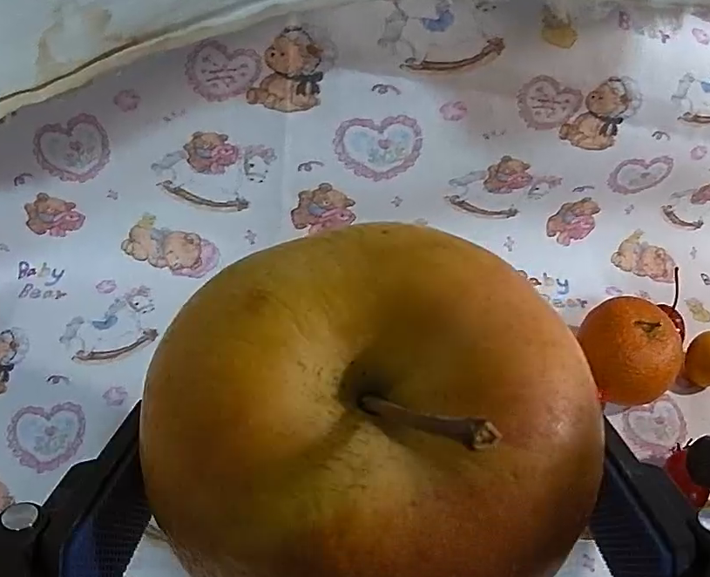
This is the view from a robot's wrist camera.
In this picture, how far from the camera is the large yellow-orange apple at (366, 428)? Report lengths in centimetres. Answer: Roughly 7.6 centimetres.
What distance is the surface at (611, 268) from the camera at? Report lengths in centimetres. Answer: Roughly 28.1 centimetres.
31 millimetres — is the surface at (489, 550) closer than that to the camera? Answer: No.
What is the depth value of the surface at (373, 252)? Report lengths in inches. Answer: Roughly 3.7 inches.
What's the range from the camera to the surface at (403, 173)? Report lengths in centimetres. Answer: Roughly 22.9 centimetres.
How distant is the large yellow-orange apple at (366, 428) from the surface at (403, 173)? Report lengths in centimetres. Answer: Roughly 16.9 centimetres.
